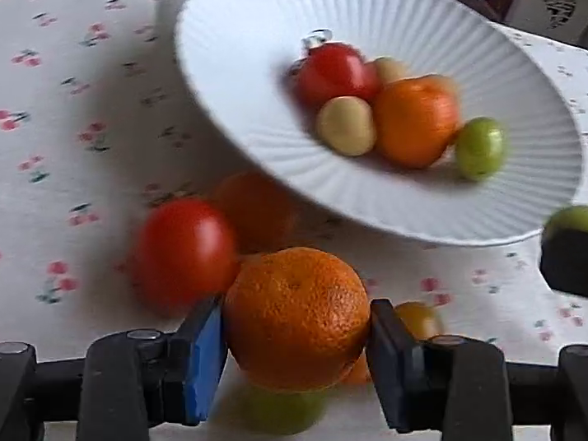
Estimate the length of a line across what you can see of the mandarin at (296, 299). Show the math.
Real size ≈ 3.4 cm
Edges: (296, 248), (296, 392)
Size in the image = 392 - 248 = 144 px
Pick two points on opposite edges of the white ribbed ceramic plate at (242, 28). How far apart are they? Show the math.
Real size ≈ 20.5 cm
Edges: (187, 2), (573, 195)
Size in the image = √((573 - 187)² + (195 - 2)²) = 432 px
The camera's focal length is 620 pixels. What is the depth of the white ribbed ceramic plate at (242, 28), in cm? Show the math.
Depth = focal length × real size / size in the image = 620 × 20.5 / 432 = 29.4 cm
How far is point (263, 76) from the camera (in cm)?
30.0
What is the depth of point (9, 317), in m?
0.198
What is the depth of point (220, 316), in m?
0.137
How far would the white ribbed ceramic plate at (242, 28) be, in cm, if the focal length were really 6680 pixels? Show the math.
Depth = focal length × real size / size in the image = 6680 × 20.5 / 432 = 317.0 cm
